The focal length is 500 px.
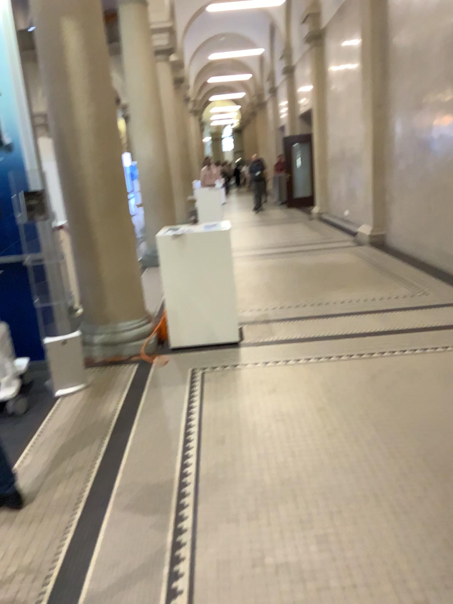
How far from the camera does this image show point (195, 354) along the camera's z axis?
4152 mm

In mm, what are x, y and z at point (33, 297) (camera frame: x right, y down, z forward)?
(-1456, -22, 3734)

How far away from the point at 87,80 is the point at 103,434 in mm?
2592

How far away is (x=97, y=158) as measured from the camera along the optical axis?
3881 millimetres

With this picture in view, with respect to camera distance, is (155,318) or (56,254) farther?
(155,318)

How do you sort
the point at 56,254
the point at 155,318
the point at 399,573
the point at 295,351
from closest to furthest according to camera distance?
the point at 399,573 < the point at 56,254 < the point at 295,351 < the point at 155,318

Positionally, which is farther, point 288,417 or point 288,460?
point 288,417

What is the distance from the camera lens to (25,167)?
12.1 ft

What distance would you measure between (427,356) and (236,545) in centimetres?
230

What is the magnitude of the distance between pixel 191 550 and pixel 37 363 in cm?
249

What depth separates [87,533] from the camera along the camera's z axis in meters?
2.16

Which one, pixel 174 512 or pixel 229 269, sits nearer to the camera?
pixel 174 512

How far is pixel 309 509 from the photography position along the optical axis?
2186 mm

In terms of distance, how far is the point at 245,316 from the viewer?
4.86m

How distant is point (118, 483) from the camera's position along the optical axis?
249 cm

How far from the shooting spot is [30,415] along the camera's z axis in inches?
129

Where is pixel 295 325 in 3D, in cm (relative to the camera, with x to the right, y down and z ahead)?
(62, 23, 458)

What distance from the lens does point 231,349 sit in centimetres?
419

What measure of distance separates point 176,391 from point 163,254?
1182mm

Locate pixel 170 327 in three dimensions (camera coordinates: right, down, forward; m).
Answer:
(-0.49, 0.24, 4.22)

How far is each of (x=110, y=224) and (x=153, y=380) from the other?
131 centimetres

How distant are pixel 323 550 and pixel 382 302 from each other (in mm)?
3279

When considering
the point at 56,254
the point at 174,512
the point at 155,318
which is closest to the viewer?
the point at 174,512
